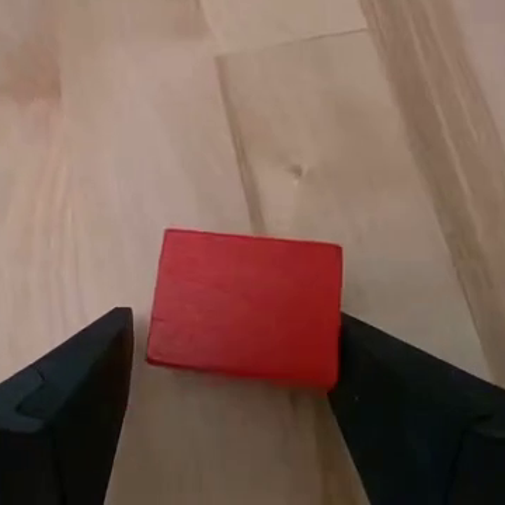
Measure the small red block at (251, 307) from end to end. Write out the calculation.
Physical span ≈ 3.7 cm
Endpoints: (154, 296), (340, 317)
Span in the image = √((340 - 154)² + (317 - 296)²) = 187 px
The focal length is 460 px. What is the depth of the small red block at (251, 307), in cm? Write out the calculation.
Distance from the camera = focal length · physical span / span in the image = 460 · 3.7 / 187 = 9.1 cm
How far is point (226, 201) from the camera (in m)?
0.122
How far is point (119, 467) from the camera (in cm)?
10.5
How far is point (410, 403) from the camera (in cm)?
7.1
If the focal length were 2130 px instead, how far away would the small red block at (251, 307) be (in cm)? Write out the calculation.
Distance from the camera = focal length · physical span / span in the image = 2130 · 3.7 / 187 = 42.1 cm
